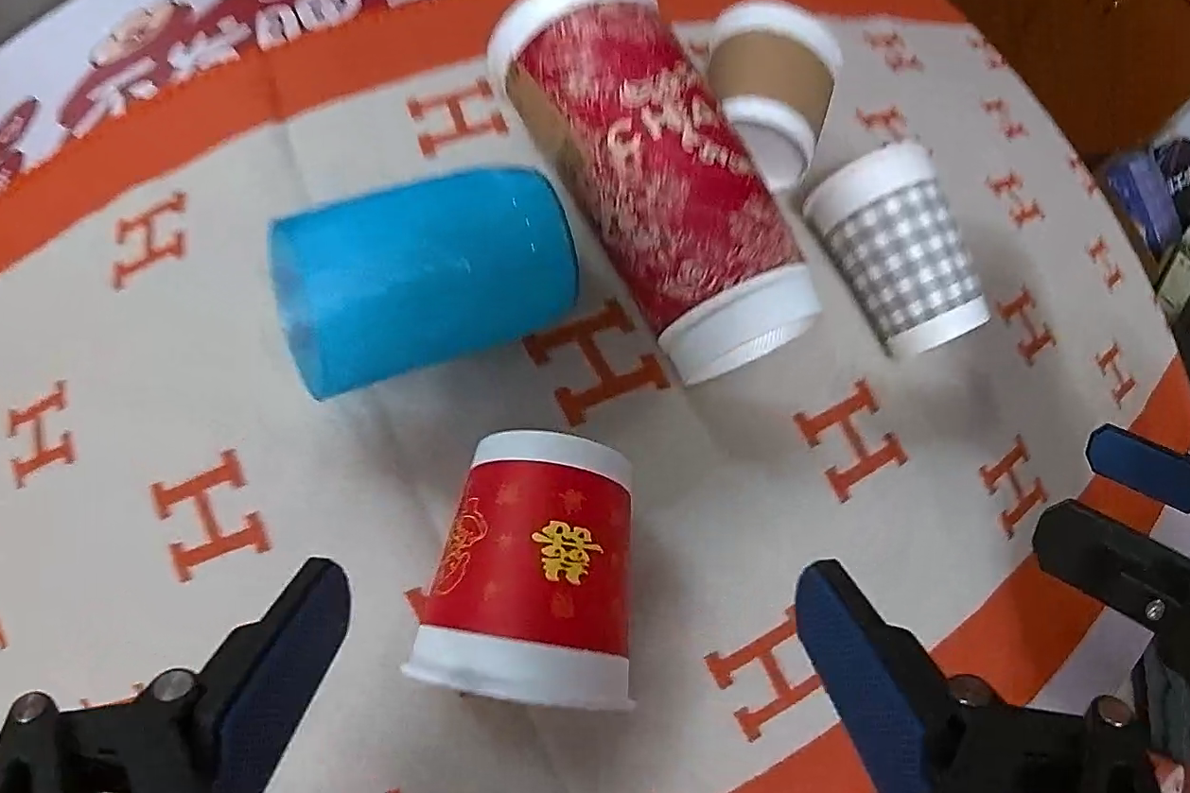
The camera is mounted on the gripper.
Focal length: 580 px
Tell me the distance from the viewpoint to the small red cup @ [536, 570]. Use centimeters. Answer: Maybe 15.4 centimeters.
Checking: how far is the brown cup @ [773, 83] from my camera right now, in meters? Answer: Maybe 0.231 meters.
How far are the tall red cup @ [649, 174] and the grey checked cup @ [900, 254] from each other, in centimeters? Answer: Roughly 11.8 centimeters.
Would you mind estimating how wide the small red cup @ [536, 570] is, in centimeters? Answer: Around 5.6 centimeters across.
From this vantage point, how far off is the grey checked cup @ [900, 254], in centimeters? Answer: Close to 21.5 centimeters.
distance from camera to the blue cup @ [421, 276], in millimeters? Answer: Estimated at 182 millimeters.
